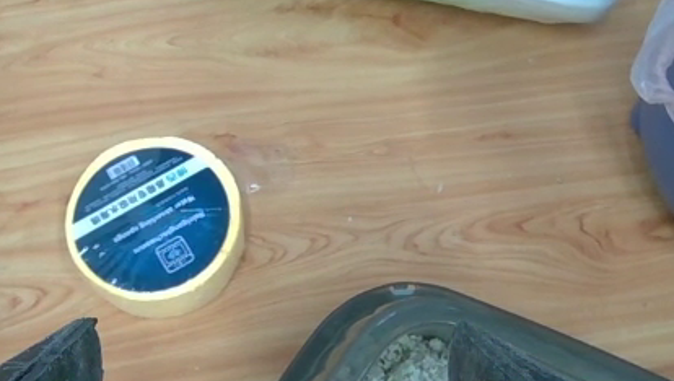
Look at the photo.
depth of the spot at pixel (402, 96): 50.8 cm
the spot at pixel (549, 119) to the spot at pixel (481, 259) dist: 11.8 cm
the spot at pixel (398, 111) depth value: 50.3 cm
